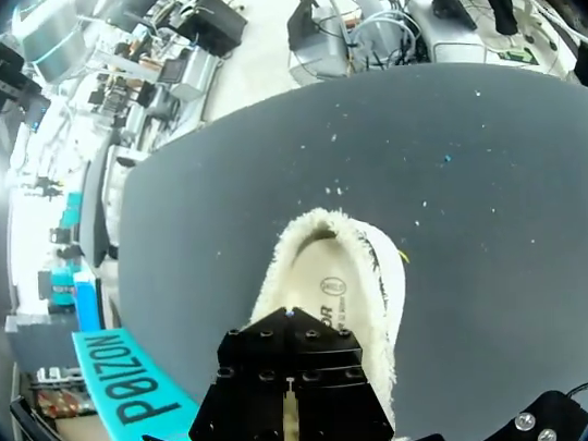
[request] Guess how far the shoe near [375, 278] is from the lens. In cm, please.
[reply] 9.7 cm.
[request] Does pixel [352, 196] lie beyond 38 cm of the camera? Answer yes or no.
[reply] No.
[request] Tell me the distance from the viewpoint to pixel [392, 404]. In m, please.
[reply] 0.121 m.
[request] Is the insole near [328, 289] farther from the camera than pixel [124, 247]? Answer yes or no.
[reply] No.
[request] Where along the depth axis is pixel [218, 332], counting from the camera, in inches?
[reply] 8.8 in.
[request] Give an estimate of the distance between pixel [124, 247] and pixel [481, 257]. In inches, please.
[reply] 23.4 in.
